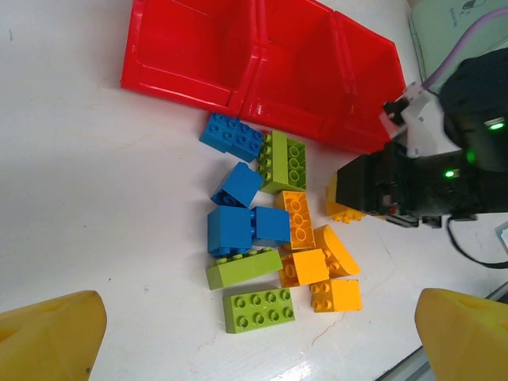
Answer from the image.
If the robot visits the blue brick at <236, 190> first and then the small yellow block at <334, 295>, which way does it travel between them, right or left? -> right
In the camera image, does the small yellow block at <334, 295> fail to be on the gripper's left? -> yes
